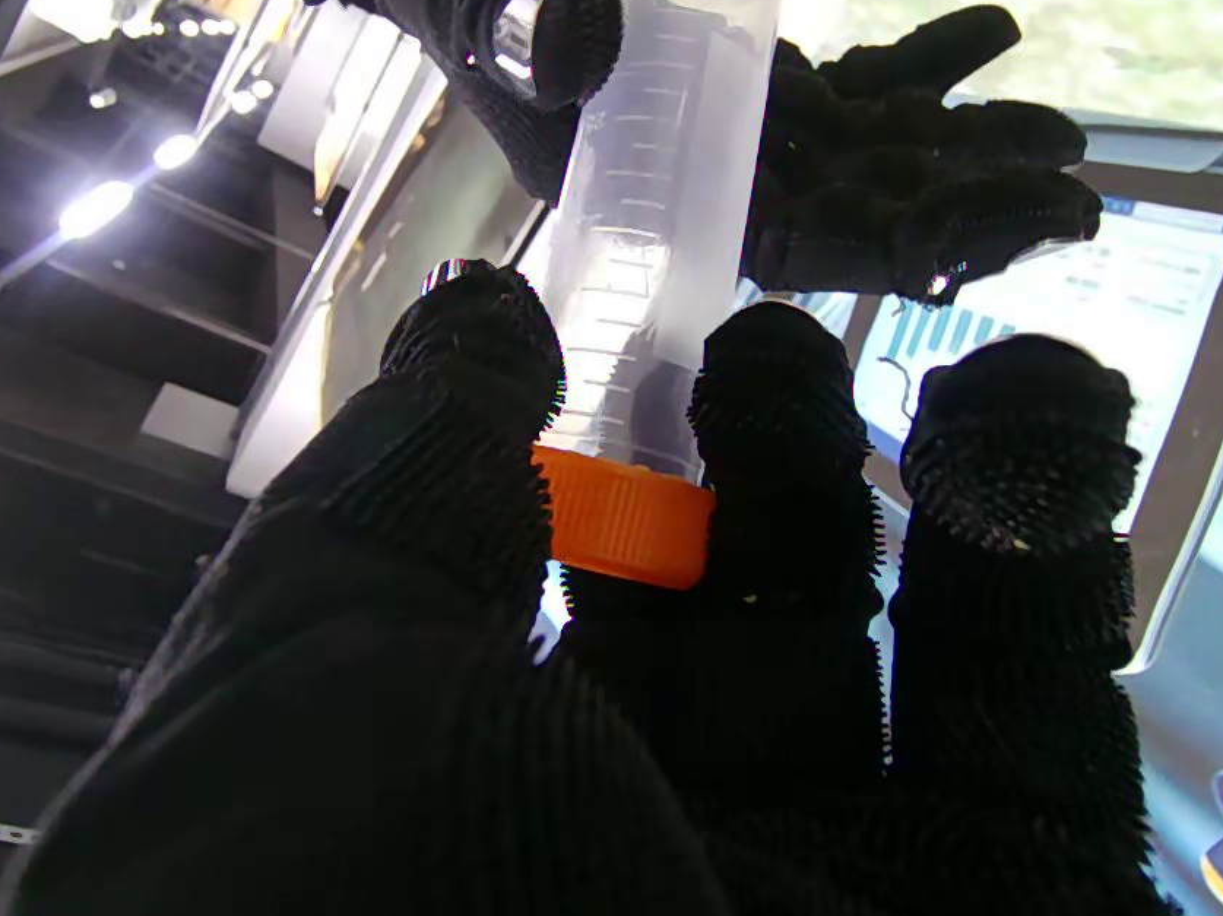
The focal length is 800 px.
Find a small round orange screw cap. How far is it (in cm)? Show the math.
Pixel: (620, 516)
Edge pixels: (604, 574), (628, 464)
Size in pixels = sqrt((628 - 604)**2 + (574 - 464)**2) = 113 px
Real size ~ 1.5 cm
Depth = focal length * real size / size in pixels = 800 * 1.5 / 113 = 10.6 cm
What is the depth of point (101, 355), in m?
3.867
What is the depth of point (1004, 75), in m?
0.629
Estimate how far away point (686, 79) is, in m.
0.144
